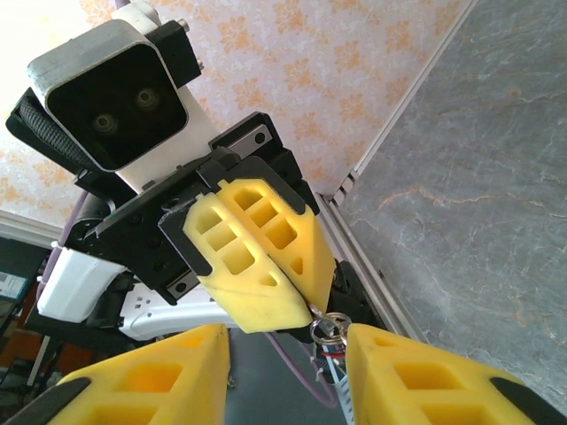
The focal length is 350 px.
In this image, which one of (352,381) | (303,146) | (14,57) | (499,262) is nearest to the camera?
(352,381)

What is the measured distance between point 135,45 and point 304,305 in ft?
0.345

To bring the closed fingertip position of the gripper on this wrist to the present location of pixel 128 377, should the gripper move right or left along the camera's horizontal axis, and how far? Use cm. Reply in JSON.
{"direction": "left", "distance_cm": 3.2}

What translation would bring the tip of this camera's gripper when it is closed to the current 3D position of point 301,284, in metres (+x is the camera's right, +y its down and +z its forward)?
(0.005, -0.010, 0.025)

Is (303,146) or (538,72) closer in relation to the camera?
(538,72)

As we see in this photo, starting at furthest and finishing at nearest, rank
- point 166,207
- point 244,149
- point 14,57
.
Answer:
point 14,57 > point 244,149 > point 166,207

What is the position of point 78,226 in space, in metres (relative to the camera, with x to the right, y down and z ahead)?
(-0.156, 0.012, 0.257)

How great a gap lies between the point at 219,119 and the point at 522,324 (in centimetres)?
52.6

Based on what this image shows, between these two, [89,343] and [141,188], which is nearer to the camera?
[141,188]

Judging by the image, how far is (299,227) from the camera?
13.1 centimetres

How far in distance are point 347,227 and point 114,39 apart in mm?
505

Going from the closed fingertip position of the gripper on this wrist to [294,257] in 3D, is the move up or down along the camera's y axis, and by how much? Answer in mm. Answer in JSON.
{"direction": "up", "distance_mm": 18}

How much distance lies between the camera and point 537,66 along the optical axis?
0.382m

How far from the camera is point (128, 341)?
0.451m

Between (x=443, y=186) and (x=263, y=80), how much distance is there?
1.145 feet

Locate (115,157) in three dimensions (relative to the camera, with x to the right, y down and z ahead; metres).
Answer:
(-0.070, -0.021, 0.141)

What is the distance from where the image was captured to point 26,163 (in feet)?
1.939

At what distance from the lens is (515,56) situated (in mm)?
413

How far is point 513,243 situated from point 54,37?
65.1cm

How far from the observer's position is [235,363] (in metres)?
0.631

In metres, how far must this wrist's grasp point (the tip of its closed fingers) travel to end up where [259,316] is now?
0.031

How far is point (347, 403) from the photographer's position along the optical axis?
0.446 metres

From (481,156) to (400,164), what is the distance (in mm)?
136

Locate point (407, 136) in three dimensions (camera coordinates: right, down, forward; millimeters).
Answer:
(187, -113, 534)

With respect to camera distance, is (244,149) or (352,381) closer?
(352,381)

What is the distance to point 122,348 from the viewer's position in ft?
1.462

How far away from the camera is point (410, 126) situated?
0.540 metres
